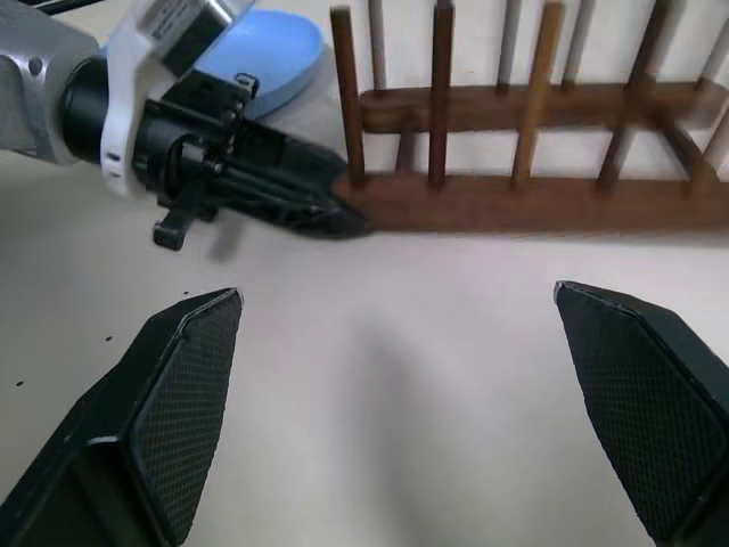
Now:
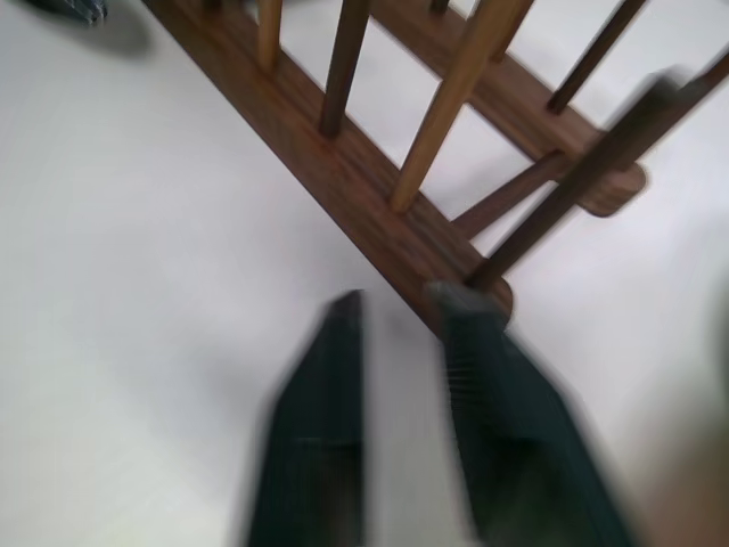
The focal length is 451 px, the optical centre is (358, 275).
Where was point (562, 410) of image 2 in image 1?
on the gripper
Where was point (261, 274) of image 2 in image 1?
[515, 415]
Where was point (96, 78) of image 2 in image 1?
[344, 253]
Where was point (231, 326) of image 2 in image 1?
[501, 471]
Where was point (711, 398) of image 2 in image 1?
out of view
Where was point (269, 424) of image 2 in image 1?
on the gripper
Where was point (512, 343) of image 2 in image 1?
on the gripper
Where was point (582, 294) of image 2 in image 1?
out of view
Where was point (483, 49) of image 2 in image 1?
on the gripper
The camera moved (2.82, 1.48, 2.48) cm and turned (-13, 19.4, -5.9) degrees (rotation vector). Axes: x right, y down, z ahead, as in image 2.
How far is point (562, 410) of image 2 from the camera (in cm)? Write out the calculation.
In image 1: it moves with the camera, so can't triangulate
Depth: about 6.6 cm
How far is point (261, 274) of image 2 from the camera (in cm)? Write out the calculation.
In image 1: (515, 415)
Lens distortion: small
With the camera's turn undone = (515, 415) rotated by (13, -19.4, 5.9) degrees = (344, 310)
Shift in x = 344 - 261 = 83 px
Pixels from centre = 344 - 358 = -14 px
Depth = (focal length * move right - pixels from centre * move ahead) / shift = (451 * 2.82 - (-14) * 2.48) / 83 = (1271.82 - (-34.72)) / 83 = 1306.54 / 83 = 15.7 cm
